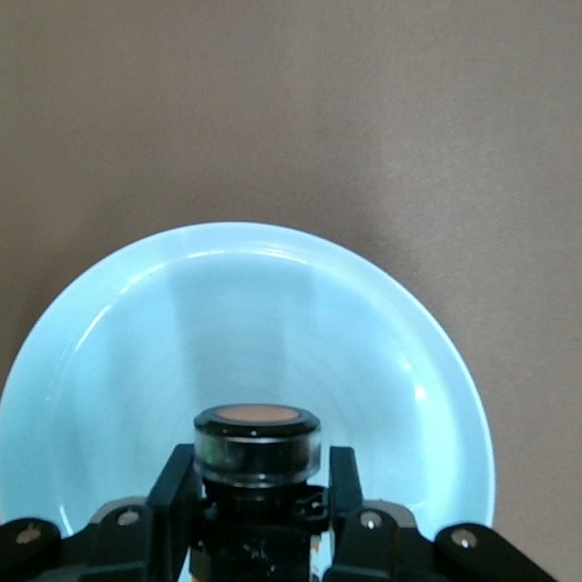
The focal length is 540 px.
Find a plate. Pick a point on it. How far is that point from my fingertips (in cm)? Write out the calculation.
Where the fingertips would meet: at (267, 479), depth: about 16.4 cm
Plate: at (206, 316), depth: about 20.7 cm
Forward = object depth - fingertip depth = 20.7 - 16.4 = 4.3 cm
Right of the fingertips: about -2.6 cm
Down from the fingertips: about -4.7 cm
Total distance = sqrt(forward^2 + right^2 + down^2) = sqrt(4.3^2 + (-2.6)^2 + (-4.7)^2) = 6.9 cm
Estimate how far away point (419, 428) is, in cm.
19.9
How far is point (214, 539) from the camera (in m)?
0.13
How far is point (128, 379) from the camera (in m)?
0.21
